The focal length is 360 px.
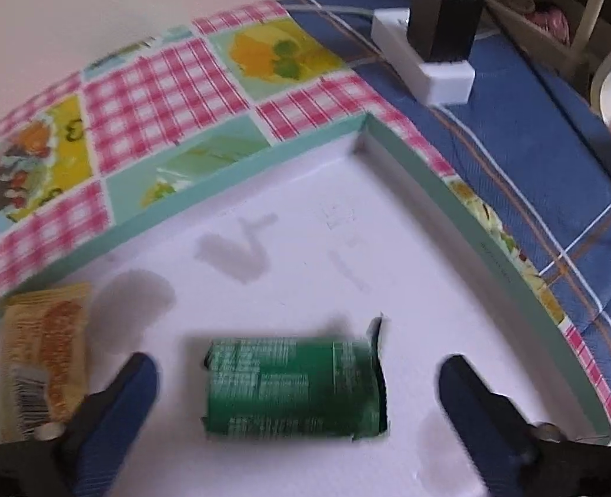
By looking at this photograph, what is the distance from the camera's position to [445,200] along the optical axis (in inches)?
7.15

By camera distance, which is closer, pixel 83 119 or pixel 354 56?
pixel 83 119

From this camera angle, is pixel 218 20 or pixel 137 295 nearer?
pixel 137 295

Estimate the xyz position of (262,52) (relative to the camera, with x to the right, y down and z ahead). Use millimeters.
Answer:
(-37, -176, 289)

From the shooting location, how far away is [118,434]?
76mm

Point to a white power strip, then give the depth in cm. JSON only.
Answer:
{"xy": [445, 82], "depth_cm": 23.8}

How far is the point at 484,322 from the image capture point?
17.0 centimetres

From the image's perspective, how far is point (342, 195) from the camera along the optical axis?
0.689ft

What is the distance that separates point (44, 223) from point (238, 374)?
19.0 centimetres

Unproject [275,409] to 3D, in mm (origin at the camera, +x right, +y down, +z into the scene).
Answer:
(-11, 63, 131)

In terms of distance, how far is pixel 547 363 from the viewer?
14.6cm

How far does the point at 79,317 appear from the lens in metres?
0.155

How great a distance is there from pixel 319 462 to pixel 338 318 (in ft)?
0.231

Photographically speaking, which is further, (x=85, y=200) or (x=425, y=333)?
(x=85, y=200)

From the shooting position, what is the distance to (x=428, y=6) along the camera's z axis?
0.202 m

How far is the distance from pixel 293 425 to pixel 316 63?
0.895 ft

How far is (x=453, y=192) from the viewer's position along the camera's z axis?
175mm

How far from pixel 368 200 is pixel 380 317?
0.071 metres
